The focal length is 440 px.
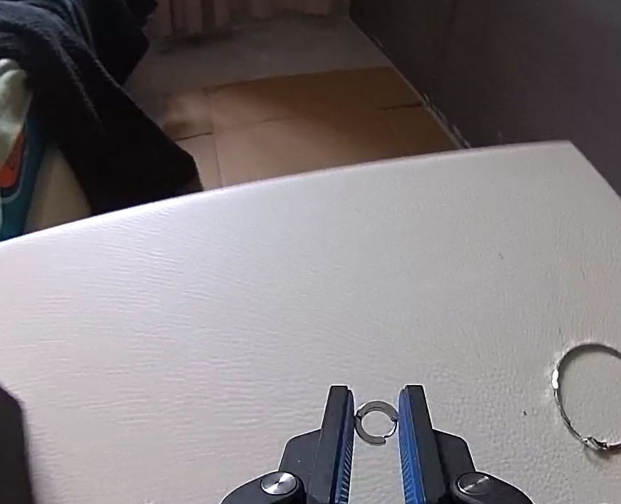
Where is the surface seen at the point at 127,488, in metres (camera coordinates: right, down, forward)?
(-0.067, 0.080, 0.129)

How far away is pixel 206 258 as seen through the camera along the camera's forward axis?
0.19 m

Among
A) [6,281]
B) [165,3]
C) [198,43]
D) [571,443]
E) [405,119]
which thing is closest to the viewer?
[571,443]

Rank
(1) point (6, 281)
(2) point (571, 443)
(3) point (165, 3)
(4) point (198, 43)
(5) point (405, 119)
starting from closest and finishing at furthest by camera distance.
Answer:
(2) point (571, 443) → (1) point (6, 281) → (5) point (405, 119) → (3) point (165, 3) → (4) point (198, 43)

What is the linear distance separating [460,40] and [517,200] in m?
0.83

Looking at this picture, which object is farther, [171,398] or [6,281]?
[6,281]

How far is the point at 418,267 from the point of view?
7.52 inches

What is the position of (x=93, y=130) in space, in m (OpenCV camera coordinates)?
(-0.319, -0.178, 0.566)

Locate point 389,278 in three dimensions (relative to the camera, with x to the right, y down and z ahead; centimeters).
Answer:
(3.4, 1.1, 18.8)

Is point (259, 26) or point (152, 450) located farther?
point (259, 26)

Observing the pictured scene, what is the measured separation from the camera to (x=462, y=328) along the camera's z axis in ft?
0.56

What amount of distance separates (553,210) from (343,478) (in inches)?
7.74

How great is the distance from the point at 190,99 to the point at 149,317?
1.06 metres

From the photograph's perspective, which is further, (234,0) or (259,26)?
(259,26)

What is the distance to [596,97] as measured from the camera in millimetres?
553

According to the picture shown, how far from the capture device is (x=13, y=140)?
38.7cm

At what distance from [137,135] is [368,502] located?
0.69m

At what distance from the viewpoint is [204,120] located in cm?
103.5

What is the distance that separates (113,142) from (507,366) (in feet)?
2.11

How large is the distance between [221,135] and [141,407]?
91.5 cm

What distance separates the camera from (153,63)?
49.01 inches

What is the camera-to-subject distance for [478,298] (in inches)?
7.11

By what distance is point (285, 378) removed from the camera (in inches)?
6.24
